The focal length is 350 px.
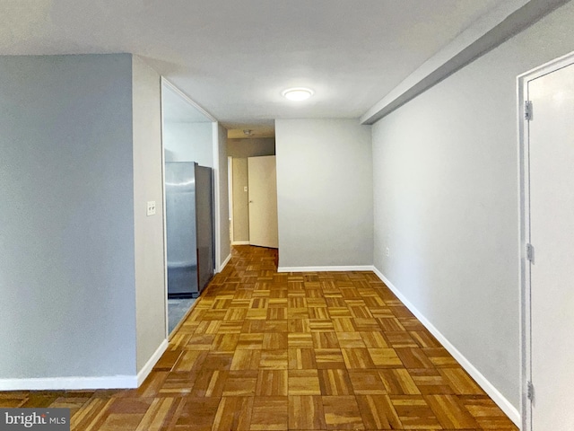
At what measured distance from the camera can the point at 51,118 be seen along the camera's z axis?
2.28 m

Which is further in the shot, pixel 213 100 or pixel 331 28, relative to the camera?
pixel 213 100

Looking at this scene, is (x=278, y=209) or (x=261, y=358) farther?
(x=278, y=209)

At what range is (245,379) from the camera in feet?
7.82

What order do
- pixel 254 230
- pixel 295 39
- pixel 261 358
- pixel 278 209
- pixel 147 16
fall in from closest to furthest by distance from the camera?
pixel 147 16 → pixel 295 39 → pixel 261 358 → pixel 278 209 → pixel 254 230

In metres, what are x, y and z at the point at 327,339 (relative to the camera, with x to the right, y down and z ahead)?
(0.34, 1.04, 2.96)

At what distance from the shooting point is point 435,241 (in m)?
2.95

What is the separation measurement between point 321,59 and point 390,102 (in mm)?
1335

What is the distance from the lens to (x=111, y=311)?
2322 mm

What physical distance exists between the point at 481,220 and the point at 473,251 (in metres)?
0.24

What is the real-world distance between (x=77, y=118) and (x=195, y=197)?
1.95 metres

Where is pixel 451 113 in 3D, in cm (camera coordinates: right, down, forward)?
(122, -76, 262)

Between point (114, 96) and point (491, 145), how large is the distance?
2374 mm

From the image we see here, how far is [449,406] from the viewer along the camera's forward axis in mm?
2041

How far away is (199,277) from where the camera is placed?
4207 millimetres

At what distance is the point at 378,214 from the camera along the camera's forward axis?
4832 mm

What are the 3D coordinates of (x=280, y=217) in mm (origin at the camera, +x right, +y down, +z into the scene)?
(-98, 33, 5145)

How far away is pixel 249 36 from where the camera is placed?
212cm

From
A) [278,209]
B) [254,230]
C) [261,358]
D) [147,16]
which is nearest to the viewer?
[147,16]

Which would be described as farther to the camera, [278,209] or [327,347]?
[278,209]

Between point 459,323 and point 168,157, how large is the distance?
4.32 metres

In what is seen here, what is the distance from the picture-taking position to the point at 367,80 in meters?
3.13

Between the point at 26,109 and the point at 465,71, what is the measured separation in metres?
2.91
